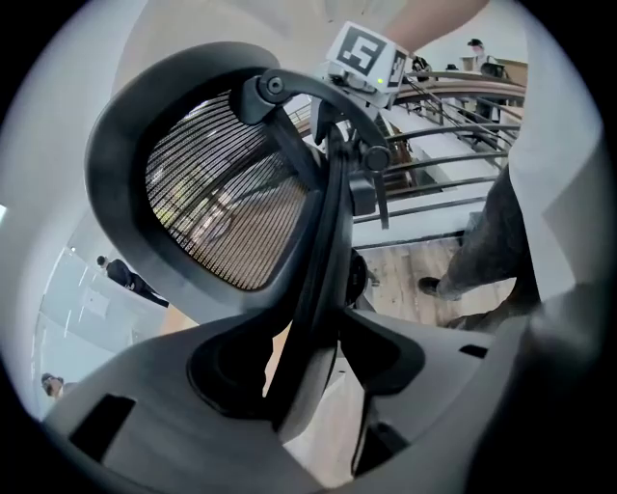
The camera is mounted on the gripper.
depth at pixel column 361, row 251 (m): 1.3
